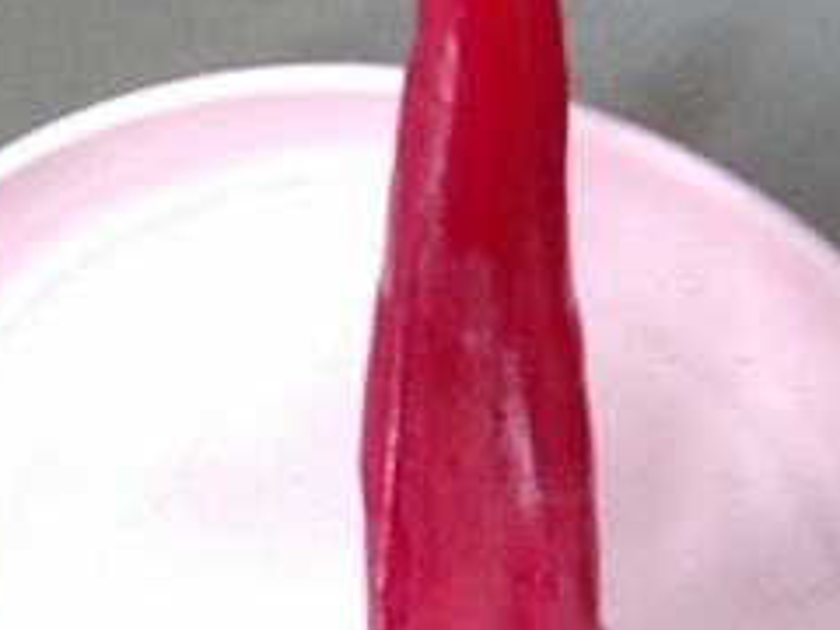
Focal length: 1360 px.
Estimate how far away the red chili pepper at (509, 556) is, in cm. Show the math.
Actual size ~ 2.2 cm
Edges: (368, 555), (595, 557)
Size in pixels = sqrt((595 - 368)**2 + (557 - 555)**2) = 227 px
Distance = focal length * actual size / size in pixels = 1360 * 2.2 / 227 = 13.2 cm
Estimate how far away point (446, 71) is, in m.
0.119
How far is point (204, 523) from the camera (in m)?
0.208
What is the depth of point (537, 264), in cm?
12.3
